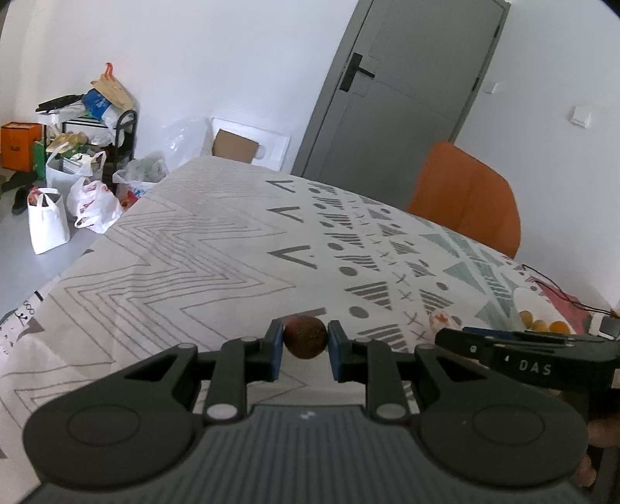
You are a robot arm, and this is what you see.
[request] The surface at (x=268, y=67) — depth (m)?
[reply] 1.270
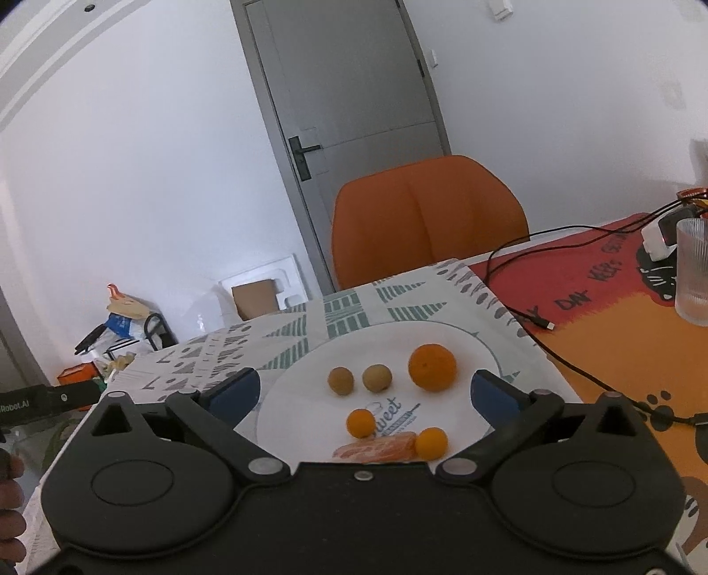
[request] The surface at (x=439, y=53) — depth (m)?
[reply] 1.232
